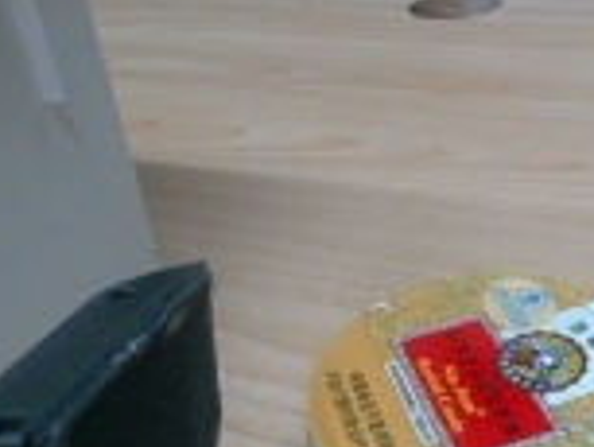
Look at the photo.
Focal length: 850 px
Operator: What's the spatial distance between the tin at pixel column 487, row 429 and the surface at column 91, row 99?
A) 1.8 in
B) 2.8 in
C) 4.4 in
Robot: C)
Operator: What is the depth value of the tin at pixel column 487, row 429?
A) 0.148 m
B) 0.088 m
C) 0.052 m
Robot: A)
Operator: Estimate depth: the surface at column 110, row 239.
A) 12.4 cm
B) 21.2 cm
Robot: B)
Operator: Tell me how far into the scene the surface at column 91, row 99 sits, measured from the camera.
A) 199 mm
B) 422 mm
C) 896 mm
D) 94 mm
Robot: A)
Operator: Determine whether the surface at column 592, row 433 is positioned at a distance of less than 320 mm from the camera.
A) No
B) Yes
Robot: B)
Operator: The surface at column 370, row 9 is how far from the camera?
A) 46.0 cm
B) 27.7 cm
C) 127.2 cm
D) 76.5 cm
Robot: A)
